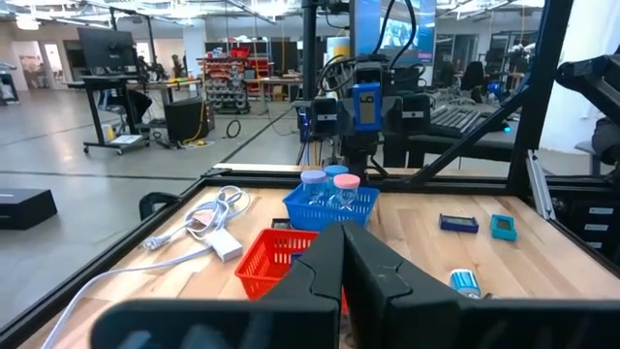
Find the depth of pixel (105, 215).
=> About 2.47 m.
Depth to pixel (168, 76), please.
=> 4.81 m, roughly.
please estimate depth for pixel (126, 69)
=> I'd say 3.68 m.
Camera distance of pixel (2, 237)?
=> Estimated at 2.20 m.
For this image, is the camera closer to pixel (418, 76) or not, when compared with pixel (480, 239)? Yes or no?
=> no
Estimate the camera's range to pixel (420, 62).
=> The camera is 1.37 m from pixel (420, 62).
how far away is pixel (168, 76) from pixel (480, 239)
=> The distance is about 5.24 m.
